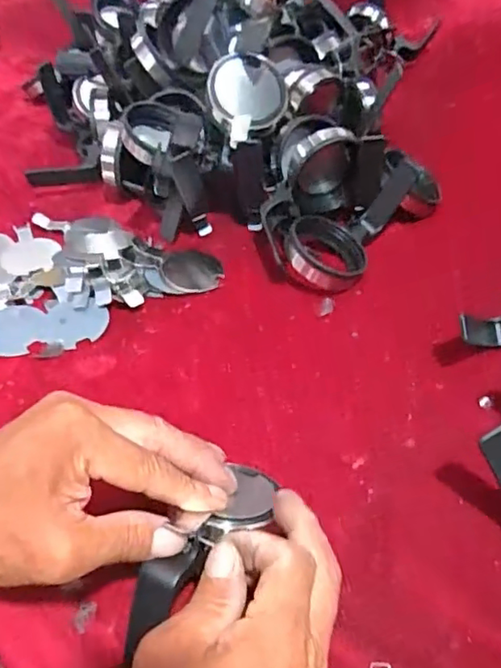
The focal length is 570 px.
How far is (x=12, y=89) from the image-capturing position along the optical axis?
2.777 ft

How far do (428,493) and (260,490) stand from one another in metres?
0.112

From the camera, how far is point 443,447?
38.8 centimetres

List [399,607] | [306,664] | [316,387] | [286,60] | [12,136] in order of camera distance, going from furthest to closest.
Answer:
1. [12,136]
2. [286,60]
3. [316,387]
4. [399,607]
5. [306,664]

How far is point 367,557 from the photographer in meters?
0.324

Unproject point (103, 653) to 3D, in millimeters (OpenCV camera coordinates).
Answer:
(-82, 178, 298)

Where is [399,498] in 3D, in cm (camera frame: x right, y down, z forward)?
(9.8, 10.8, 35.9)

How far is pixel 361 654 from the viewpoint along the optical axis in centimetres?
28.4

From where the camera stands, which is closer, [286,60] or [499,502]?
[499,502]

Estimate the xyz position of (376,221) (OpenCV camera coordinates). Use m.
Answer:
(0.118, -0.102, 0.551)

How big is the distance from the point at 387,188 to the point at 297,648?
42.2cm

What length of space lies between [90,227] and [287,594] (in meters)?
0.458

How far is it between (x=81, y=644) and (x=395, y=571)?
0.184 meters

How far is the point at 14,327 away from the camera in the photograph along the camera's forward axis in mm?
498

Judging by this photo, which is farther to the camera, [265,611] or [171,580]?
[171,580]

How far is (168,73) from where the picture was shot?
2.052ft

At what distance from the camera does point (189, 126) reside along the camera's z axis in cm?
58.0

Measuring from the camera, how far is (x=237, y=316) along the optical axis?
0.497 metres

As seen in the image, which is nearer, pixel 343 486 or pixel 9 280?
pixel 343 486

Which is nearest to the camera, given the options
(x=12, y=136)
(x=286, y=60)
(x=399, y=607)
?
(x=399, y=607)

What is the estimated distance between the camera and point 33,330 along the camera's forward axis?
0.493 m

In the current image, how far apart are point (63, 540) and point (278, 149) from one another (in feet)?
1.403

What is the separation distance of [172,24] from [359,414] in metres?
0.464
